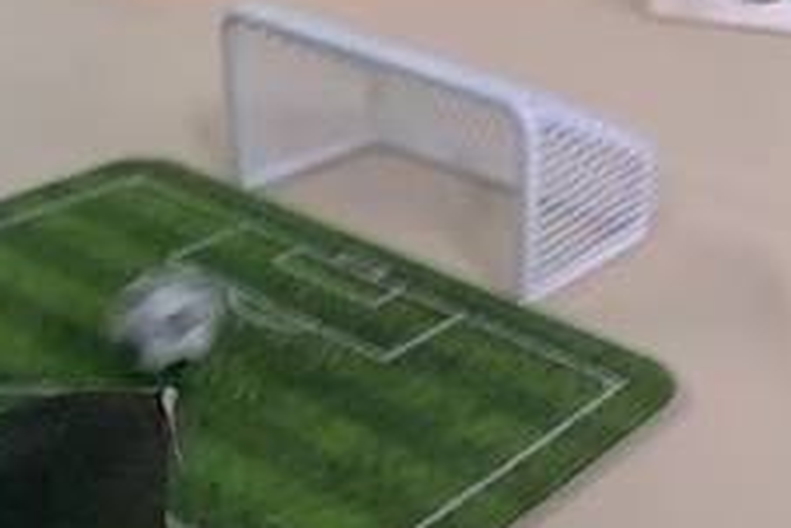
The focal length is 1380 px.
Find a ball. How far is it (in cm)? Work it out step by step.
Pixel: (173, 316)
Edges: (130, 355), (209, 276)
Apparent size = √((209 − 130)² + (355 − 276)²) = 112 px
Physical size ≈ 2.8 cm
Distance = focal length × physical size ÷ apparent size = 1380 × 2.8 ÷ 112 = 34.5 cm
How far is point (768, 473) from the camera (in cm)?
31.5
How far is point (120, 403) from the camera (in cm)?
9.5
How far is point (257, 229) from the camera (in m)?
0.397
